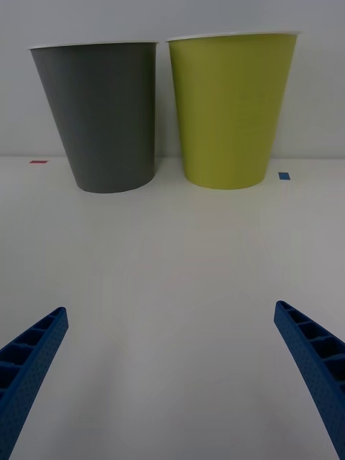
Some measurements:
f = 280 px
<question>Set the gripper width for the light green bin at column 230, row 111: how wide is it? Use mm. A rough figure will do.</question>
<answer>169</answer>
<question>Please report the distance between the lens and the gray bin at column 104, row 118. Use mm. A rough figure will do.</question>
<answer>433</answer>
<question>Let me know the depth of the light green bin at column 230, row 111. Use mm. A rough figure will do.</question>
<answer>421</answer>
